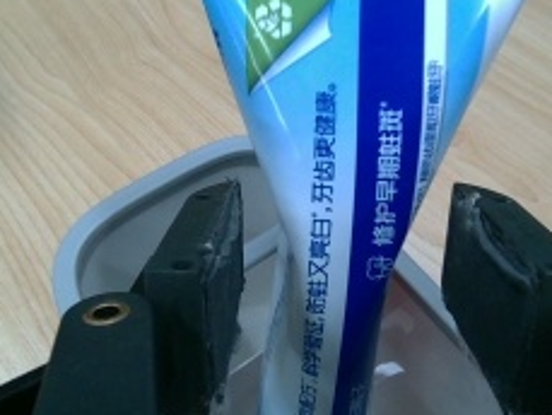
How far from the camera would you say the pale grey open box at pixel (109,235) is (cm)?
Roughly 14.5 cm.
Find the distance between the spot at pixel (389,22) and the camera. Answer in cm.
It's 8.3 cm away.
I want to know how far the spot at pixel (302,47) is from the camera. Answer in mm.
I'd estimate 83 mm.
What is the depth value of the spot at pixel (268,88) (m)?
The spot at pixel (268,88) sits about 0.084 m away.
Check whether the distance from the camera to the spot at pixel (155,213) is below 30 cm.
Yes.
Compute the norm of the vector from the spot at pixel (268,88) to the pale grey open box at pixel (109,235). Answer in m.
Roughly 0.079 m.
